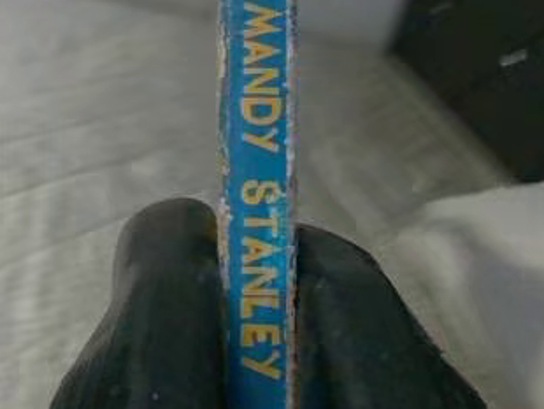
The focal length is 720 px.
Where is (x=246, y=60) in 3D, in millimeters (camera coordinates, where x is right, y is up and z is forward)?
(-3, 16, 80)

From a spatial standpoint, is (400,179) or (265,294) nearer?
(265,294)

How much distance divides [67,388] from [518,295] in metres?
0.701

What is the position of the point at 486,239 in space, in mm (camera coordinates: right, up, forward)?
(225, -37, 781)

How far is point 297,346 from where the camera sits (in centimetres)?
7.4

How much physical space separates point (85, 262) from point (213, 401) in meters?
0.657

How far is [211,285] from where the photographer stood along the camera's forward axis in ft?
0.253

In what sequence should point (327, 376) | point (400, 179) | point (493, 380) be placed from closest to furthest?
point (327, 376) → point (493, 380) → point (400, 179)

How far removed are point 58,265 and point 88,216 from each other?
97 millimetres

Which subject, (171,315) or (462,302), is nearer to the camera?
(171,315)

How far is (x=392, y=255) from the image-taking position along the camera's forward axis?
899 millimetres

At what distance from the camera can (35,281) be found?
25.52 inches

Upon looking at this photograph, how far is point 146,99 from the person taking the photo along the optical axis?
1.057 m

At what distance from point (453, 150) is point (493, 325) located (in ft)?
1.829

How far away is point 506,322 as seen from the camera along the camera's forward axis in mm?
715

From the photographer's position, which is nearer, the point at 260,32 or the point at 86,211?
the point at 260,32

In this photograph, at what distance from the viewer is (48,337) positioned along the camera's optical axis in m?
0.595

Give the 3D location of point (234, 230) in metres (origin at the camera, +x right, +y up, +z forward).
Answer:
(-0.004, -0.003, 0.076)

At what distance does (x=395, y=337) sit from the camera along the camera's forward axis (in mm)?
70

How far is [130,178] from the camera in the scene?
85.3 centimetres

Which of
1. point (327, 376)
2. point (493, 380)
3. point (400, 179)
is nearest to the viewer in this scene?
point (327, 376)

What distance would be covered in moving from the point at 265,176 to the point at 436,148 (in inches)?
46.48
